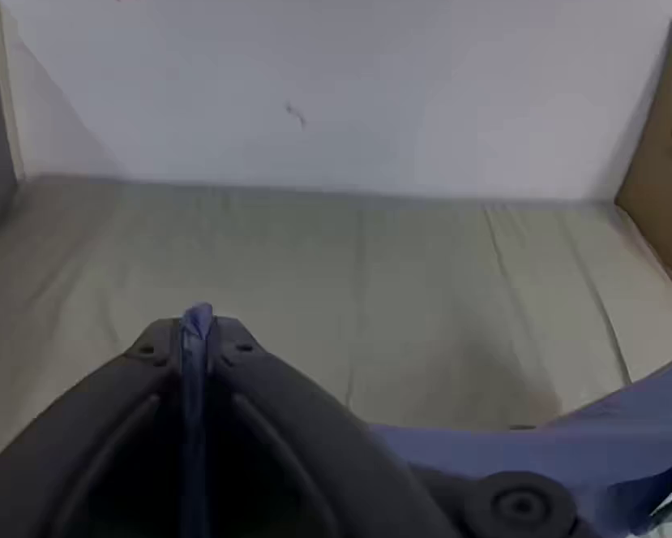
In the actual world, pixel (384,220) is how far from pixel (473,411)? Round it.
43 centimetres
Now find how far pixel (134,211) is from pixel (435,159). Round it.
63 centimetres
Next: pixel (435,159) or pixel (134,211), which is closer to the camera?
pixel (134,211)
